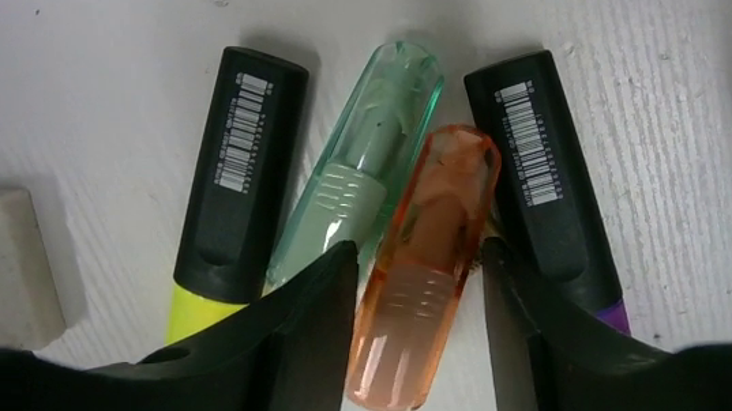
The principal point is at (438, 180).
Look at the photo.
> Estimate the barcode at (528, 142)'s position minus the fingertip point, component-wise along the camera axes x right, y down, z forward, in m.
0.028, -0.029, -0.010
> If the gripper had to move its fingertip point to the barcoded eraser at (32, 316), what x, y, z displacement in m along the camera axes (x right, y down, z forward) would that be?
-0.128, 0.025, 0.025
